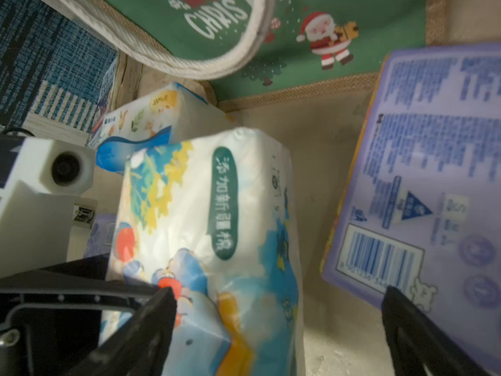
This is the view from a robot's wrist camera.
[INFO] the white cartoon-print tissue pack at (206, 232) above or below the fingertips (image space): above
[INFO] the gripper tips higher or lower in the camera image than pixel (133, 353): higher
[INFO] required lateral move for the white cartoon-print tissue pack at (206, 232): left
